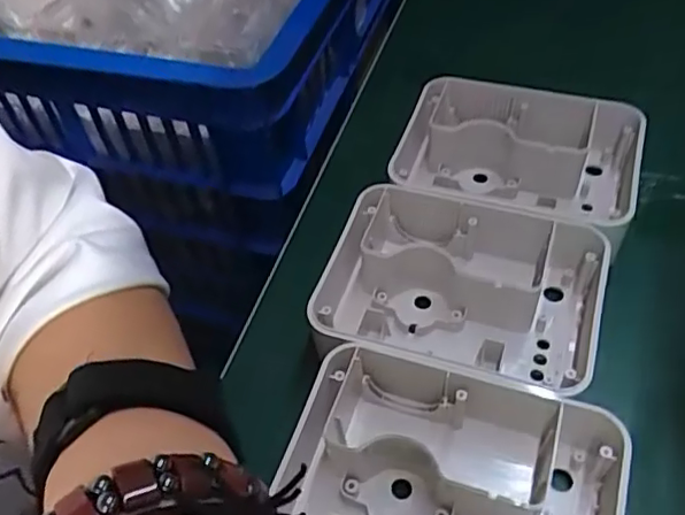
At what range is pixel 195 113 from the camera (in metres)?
0.39

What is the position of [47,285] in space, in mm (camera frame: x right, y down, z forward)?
(-110, 11, 245)

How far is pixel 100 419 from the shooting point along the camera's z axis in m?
0.18

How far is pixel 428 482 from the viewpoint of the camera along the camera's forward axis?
284 mm

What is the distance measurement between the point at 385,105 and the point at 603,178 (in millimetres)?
158

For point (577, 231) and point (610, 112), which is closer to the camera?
point (577, 231)

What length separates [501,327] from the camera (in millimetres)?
331

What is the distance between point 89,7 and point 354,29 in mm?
237

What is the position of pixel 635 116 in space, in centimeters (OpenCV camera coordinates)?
(16.4, -7.9, 36.9)

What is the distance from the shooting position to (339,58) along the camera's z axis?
0.50 m

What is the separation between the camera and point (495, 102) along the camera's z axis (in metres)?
0.40

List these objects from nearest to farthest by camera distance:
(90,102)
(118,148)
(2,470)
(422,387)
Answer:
(2,470) → (422,387) → (90,102) → (118,148)

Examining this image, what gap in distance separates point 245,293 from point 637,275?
30.4 centimetres

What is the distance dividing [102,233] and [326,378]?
0.374 ft

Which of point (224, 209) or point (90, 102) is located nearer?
point (90, 102)

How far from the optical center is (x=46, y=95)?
0.42 meters

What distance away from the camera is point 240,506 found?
0.536ft

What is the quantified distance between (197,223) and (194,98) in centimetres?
14.1

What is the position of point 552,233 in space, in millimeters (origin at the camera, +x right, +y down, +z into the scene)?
(106, -12, 334)

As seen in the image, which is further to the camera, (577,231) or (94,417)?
(577,231)

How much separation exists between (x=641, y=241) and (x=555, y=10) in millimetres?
390

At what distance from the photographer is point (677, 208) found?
37.7cm

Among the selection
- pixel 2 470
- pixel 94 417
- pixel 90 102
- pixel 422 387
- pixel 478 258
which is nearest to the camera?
pixel 94 417
